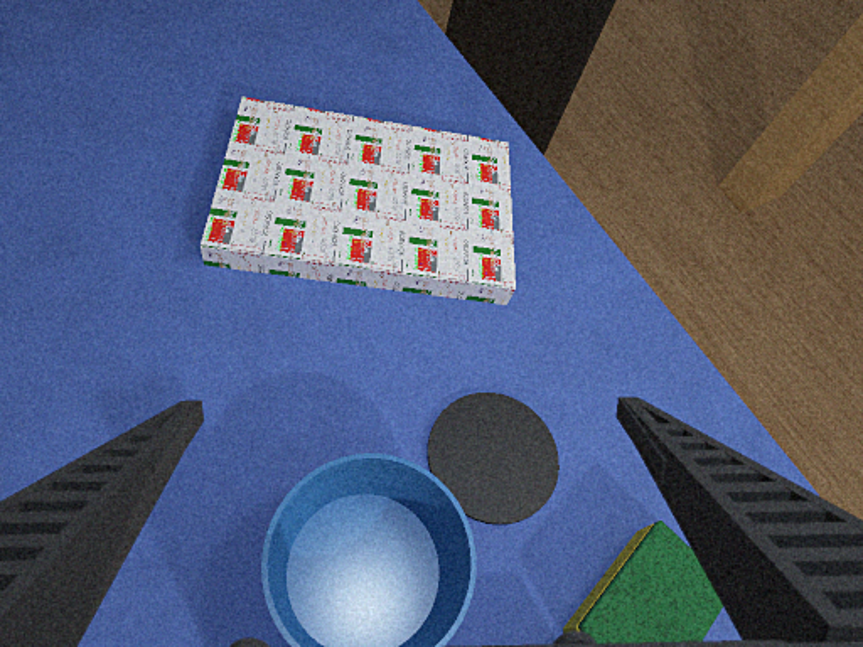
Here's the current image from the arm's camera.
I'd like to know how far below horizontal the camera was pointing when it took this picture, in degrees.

57

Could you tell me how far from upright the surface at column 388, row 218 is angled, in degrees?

90

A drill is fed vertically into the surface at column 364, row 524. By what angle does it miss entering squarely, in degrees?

0

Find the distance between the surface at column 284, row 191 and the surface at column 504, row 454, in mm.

262

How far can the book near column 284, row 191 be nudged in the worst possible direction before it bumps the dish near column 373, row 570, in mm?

152

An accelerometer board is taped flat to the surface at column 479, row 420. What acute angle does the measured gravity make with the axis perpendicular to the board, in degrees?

0

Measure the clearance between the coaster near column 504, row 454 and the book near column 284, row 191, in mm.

81

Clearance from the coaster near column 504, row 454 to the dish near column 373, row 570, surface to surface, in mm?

19

